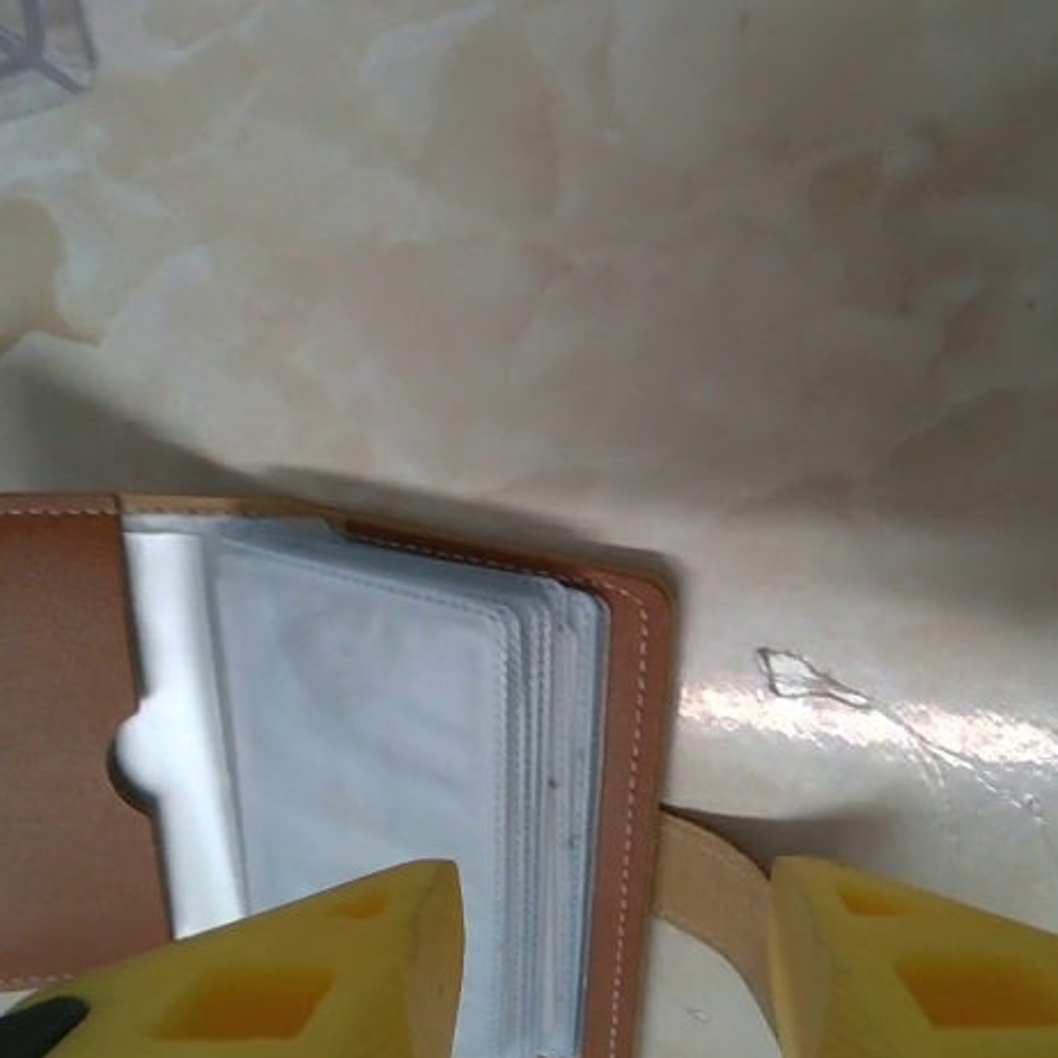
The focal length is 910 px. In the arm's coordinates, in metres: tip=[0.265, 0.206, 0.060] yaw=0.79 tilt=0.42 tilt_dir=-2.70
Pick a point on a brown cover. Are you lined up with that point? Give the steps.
Brown cover: at (21, 870)
Going straight down, the gripper lands at: (742, 698)
Gap right in the picture: about -0.130 m
Gap up in the picture: about -0.047 m
Picture right, in the arm's axes = (cos(yaw), sin(yaw)) = (cos(0.79), sin(0.79)) = (0.704, 0.710)
Picture up, in the arm's axes = (-sin(yaw), cos(yaw)) = (-0.710, 0.704)
Move = gap right * picture right + gap up * picture up = -0.130 * (0.704, 0.710) + (-0.047) * (-0.710, 0.704) = (-0.058, -0.125) m
New position = tip + move = (0.265, 0.206) + (-0.058, -0.125) = (0.207, 0.081) m
Length of the move = sqrt((-0.058)^2 + (-0.125)^2) = 0.138 m
Lined up (within 0.02 m)? 0.138 >= 0.02, so no
